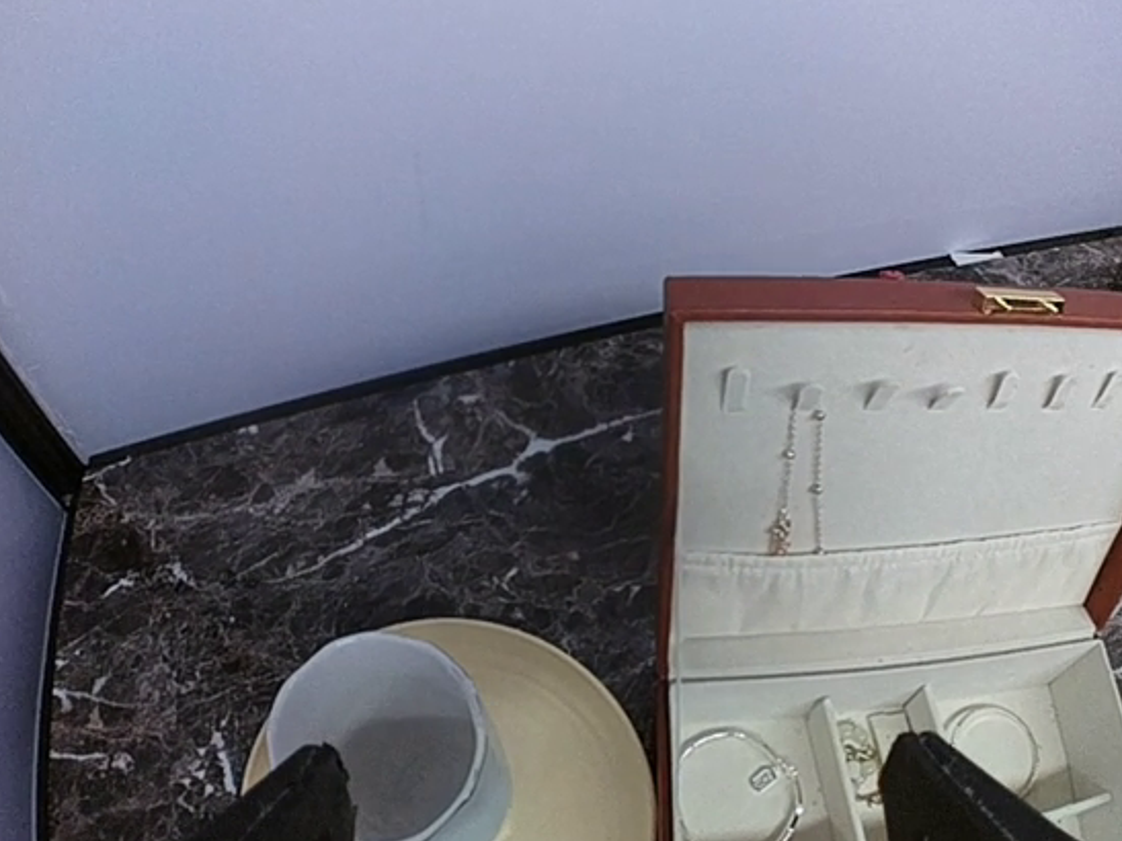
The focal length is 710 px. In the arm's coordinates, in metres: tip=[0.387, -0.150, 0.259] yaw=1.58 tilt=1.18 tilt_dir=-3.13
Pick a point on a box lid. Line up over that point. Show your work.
Box lid: at (930, 411)
Where the gripper would land: below the image
Error right in the image ≈ 0.115 m
Error up in the image ≈ 0.140 m
Image right, in the arm's axes = (cos(yaw), sin(yaw)) = (cos(1.58), sin(1.58)) = (-0.009, 1.000)
Image up, in the arm's axes = (-sin(yaw), cos(yaw)) = (-1.000, -0.009)
Move = error right × image right + error up × image up = 0.115 × (-0.009, 1.000) + 0.140 × (-1.000, -0.009) = (-0.141, 0.114) m
New position = tip + move = (0.387, -0.150) + (-0.141, 0.114) = (0.246, -0.036) m
Distance to move = √((-0.141)² + 0.114²) = 0.181 m
Lined up to begin with (within 0.02 m)? 0.181 ≥ 0.02, so no
